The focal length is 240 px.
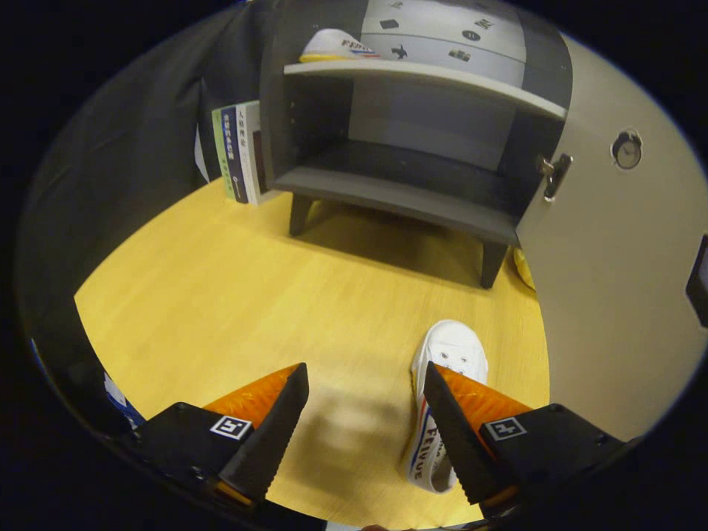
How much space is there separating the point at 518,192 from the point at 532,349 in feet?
0.868

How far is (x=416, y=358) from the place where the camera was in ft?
0.749

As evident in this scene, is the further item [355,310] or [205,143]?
[205,143]

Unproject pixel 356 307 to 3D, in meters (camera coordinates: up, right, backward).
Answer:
(-0.058, 0.003, -0.292)

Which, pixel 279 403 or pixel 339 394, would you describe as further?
pixel 339 394

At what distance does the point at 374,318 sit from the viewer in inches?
11.01

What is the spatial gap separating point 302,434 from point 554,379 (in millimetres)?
228

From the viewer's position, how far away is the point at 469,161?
0.413m

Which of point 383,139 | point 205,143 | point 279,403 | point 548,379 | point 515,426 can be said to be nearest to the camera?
point 515,426

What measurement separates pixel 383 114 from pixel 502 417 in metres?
0.553

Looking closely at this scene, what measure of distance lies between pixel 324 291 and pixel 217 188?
47.6cm

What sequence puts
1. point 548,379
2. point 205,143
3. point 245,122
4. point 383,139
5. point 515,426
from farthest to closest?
point 205,143, point 383,139, point 245,122, point 548,379, point 515,426

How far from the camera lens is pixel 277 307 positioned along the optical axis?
0.287 meters

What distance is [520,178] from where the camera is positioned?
287mm

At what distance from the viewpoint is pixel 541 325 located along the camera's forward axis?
26.7cm

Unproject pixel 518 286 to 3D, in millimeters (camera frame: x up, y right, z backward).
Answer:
(-37, 264, -323)

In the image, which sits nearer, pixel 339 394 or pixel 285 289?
pixel 339 394

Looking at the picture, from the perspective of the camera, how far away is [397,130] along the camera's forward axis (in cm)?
42.4

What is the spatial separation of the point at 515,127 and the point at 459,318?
409 millimetres

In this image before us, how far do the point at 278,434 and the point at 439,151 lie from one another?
1.764ft

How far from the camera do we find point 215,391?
0.651 feet

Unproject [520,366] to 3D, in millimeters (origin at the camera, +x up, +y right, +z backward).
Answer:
(-143, 205, -223)

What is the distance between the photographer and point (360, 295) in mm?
306
